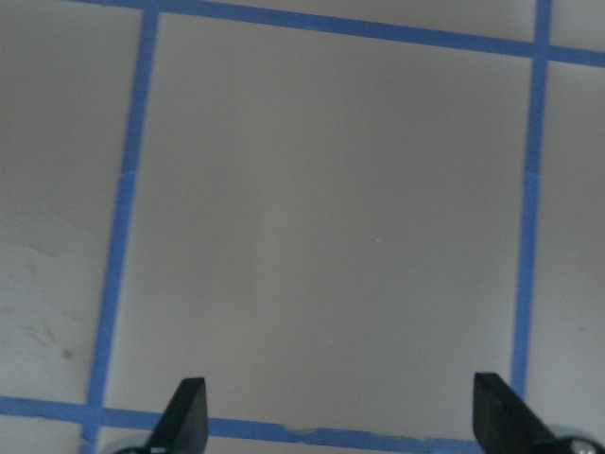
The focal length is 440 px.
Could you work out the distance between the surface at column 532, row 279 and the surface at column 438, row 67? Approximately 13.9 centimeters
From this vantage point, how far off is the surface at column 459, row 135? Approximately 26.4 centimeters
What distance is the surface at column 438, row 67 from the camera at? Approximately 26.6 centimeters
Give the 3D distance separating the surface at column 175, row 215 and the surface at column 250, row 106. Approximately 7.7 centimeters
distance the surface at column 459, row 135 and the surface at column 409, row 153 Approximately 3.3 centimeters
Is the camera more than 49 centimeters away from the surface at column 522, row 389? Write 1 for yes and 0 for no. 0
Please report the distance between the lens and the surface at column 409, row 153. Approximately 26.2 centimeters
